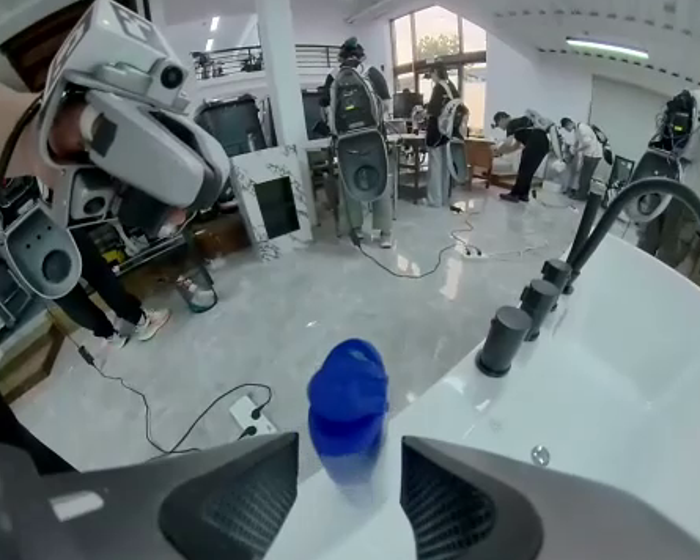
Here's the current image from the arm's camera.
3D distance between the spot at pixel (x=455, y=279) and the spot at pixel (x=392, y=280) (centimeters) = 41.7
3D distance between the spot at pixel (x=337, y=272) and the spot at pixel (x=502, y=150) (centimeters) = 339.2
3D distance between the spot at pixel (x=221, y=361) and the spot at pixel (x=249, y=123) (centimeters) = 217.9
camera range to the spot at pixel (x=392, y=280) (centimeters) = 153.6
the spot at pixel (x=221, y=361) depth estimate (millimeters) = 1060
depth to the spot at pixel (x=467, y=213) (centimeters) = 257.3
